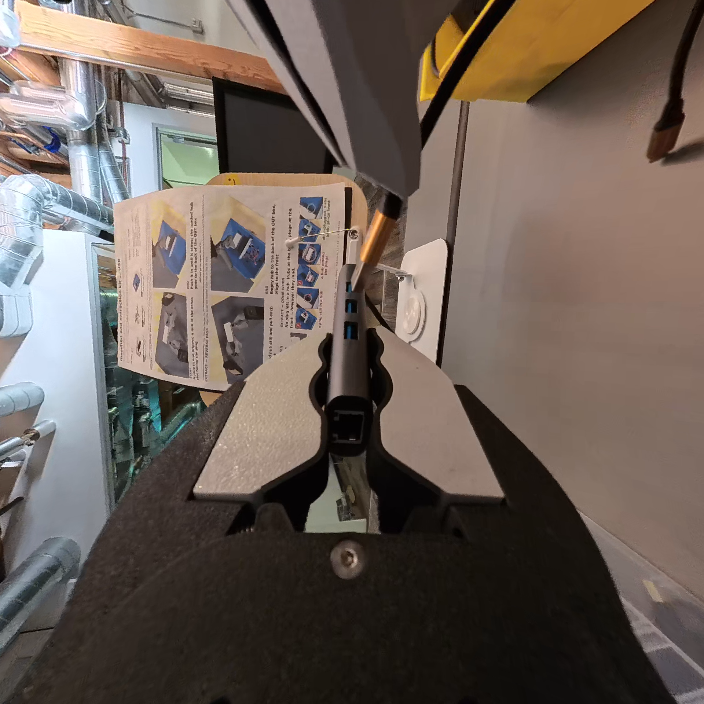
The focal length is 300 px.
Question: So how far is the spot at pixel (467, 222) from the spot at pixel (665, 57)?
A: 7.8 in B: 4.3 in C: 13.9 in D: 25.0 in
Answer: A

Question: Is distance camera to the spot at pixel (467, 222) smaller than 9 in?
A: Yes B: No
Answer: B

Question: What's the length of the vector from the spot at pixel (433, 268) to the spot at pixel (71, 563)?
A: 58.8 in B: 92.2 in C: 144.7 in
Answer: C

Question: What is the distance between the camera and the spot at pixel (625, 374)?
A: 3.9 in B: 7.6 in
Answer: B

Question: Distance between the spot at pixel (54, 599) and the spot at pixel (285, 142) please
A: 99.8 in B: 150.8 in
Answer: B

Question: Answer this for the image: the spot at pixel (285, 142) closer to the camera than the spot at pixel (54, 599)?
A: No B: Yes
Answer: B

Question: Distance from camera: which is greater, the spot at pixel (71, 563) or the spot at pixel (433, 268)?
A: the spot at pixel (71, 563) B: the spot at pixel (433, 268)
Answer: A

